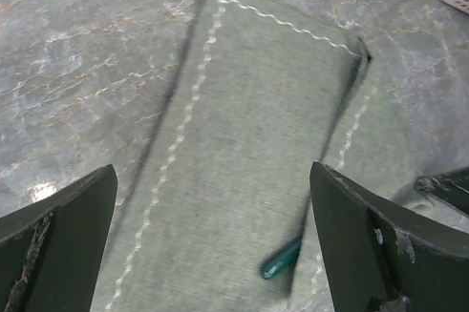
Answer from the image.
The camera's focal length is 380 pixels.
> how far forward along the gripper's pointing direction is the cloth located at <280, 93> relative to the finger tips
8.1 in.
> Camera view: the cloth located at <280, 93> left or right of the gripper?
Right.
